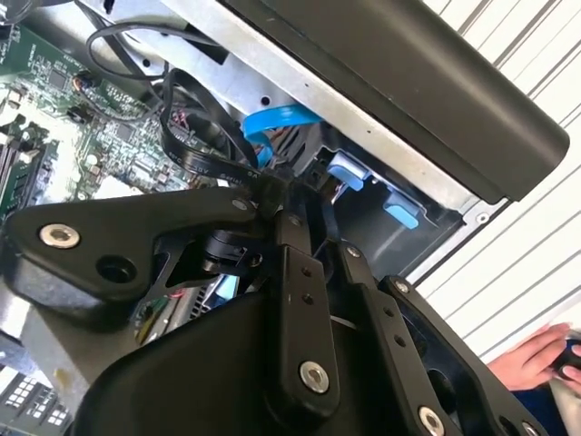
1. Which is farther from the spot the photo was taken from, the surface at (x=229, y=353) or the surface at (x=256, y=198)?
The surface at (x=256, y=198).
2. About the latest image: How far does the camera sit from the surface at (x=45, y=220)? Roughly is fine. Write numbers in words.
Three inches.
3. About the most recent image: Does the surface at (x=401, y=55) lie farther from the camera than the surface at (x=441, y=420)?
Yes.
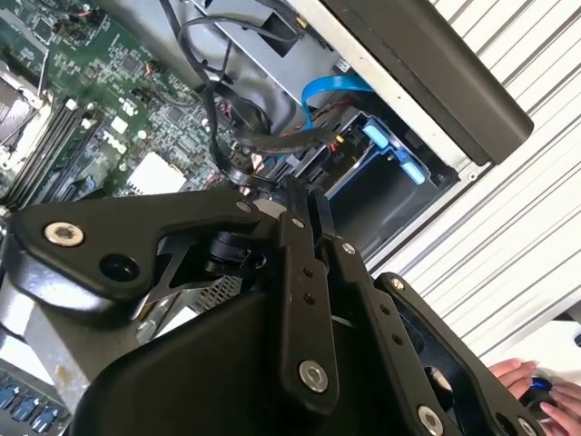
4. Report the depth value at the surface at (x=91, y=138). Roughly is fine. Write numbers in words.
Fourteen inches.
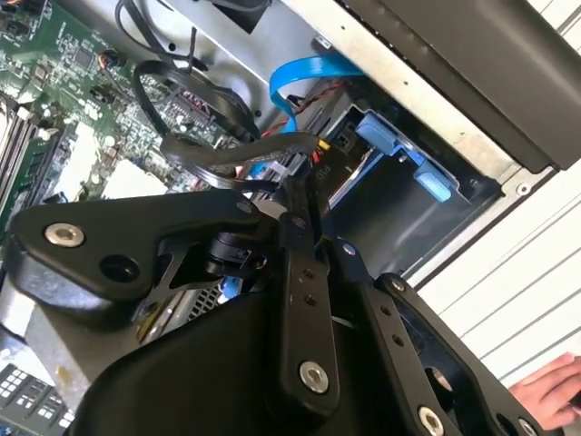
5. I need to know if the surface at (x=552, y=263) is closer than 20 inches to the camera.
Yes.
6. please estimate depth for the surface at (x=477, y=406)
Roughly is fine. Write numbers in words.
Three inches.
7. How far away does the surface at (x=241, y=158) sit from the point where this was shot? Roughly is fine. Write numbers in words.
Five inches.
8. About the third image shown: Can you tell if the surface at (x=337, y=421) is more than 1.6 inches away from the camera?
Yes.
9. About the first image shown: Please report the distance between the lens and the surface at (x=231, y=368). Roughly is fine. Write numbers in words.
Three inches.
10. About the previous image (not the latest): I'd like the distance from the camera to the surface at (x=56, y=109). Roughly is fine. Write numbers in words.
Thirteen inches.
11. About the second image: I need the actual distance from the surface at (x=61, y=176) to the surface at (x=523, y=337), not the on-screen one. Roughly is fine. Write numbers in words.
Twenty-two inches.
